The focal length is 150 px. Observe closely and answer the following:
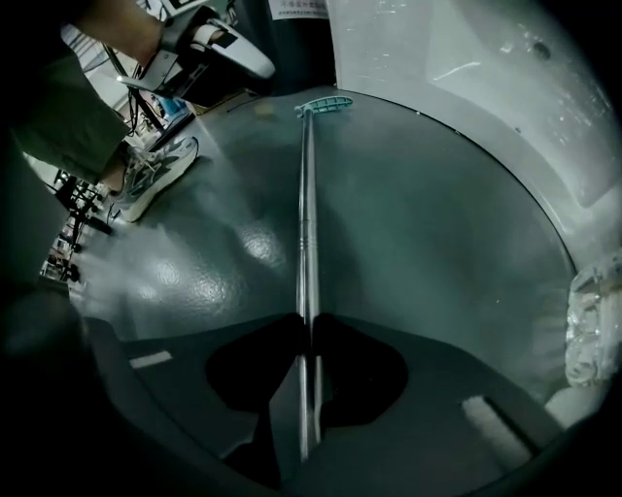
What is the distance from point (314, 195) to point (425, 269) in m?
0.143

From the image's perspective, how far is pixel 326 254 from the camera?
0.466 ft

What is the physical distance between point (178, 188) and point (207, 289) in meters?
0.267

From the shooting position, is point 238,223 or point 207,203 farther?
point 207,203

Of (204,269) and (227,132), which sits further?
(227,132)

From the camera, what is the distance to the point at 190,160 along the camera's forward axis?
26.1cm

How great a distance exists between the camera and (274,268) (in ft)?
0.473

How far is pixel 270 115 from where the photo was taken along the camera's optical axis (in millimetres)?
314

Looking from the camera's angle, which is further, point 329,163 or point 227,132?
point 227,132

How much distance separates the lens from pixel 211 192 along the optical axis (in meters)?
0.215

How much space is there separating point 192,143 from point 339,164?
0.349 m

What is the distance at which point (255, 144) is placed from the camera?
255 mm

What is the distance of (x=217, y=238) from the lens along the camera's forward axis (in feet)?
0.565

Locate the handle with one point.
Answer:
(305, 224)

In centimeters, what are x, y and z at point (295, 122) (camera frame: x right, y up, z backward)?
(-3.2, 26.0, -26.6)

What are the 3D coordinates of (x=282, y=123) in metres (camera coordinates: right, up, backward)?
(-0.064, 0.268, -0.275)

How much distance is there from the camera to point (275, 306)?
12.8cm

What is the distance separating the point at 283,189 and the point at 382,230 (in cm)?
13.2
